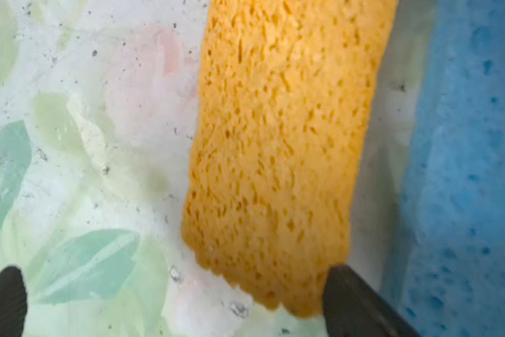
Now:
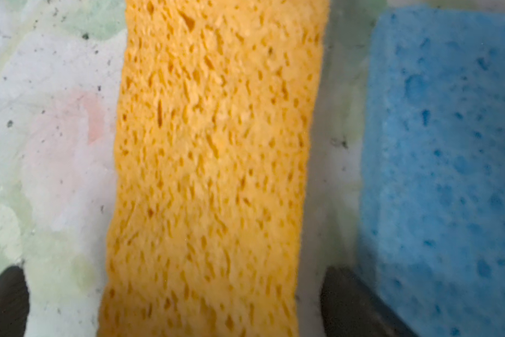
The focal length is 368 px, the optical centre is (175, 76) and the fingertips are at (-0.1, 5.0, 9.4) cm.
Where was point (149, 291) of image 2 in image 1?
[224, 196]
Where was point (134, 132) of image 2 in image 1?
[217, 66]
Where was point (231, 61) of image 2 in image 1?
[308, 7]
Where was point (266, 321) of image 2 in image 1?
[322, 225]
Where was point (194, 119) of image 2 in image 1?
[270, 58]
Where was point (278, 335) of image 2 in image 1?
[332, 237]
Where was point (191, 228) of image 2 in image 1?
[262, 149]
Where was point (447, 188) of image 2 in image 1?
[499, 132]
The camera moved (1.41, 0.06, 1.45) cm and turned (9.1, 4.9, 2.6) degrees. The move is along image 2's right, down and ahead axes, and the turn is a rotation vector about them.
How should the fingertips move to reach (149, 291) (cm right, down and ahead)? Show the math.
In image 1: (224, 196)
Lens distortion: small
With the camera's turn undone = (224, 196) rotated by (-9.1, -4.9, -2.6) degrees = (201, 262)
Disparity in x = 201 - 149 = 52 px
Pixels from centre = 201 - 175 = 26 px
Depth = (focal length × move right - pixels from centre × move ahead) / disparity = (368 × 1.41 - 26 × 1.45) / 52 = (518.88 - 37.7) / 52 = 481.18 / 52 = 9.3 cm
Right of the camera ≈ -0.6 cm
Down from the camera ≈ 5.0 cm
Offset = (right, down, depth) - fingertips = (-0.6, 5.0, 9.3) - (-0.1, 5.0, 9.4) = (-0.5, 0.0, -0.1) cm
Between the fingers? yes
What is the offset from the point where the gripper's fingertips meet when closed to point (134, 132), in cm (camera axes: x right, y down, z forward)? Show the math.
In image 1: (217, 66)
Lens distortion: small
With the camera's turn undone = (217, 66) rotated by (-9.1, -4.9, -2.6) degrees = (186, 123)
Disparity in x = 186 - 134 = 52 px
Pixels from centre = 186 - 175 = 11 px
Depth = (focal length × move right - pixels from centre × move ahead) / disparity = (368 × 1.41 - 11 × 1.45) / 52 = (518.88 - 15.95) / 52 = 502.93 / 52 = 9.7 cm
Right of the camera = (x - centre x) × depth / focal length = (134 - 175) × 9.7 / 368 = -1.1 cm
Down from the camera = (y - centre y) × depth / focal length = (132 - 76) × 9.7 / 368 = 1.5 cm
Offset = (right, down, depth) - fingertips = (-1.1, 1.5, 9.7) - (-0.1, 5.0, 9.4) = (-1.0, -3.5, 0.3) cm
Between the fingers? no
